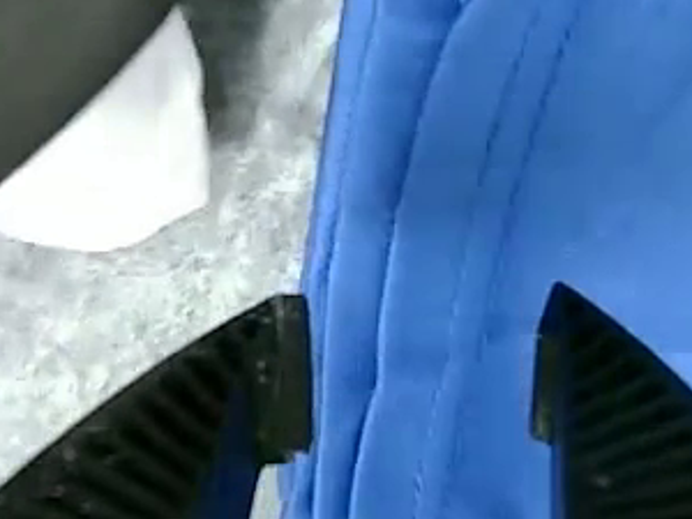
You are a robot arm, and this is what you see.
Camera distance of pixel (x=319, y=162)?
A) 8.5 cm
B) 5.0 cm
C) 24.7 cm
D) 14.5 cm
D
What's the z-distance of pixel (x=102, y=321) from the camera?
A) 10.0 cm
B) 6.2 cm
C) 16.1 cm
C
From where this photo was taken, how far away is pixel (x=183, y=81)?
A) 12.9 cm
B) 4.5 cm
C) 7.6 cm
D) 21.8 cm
A
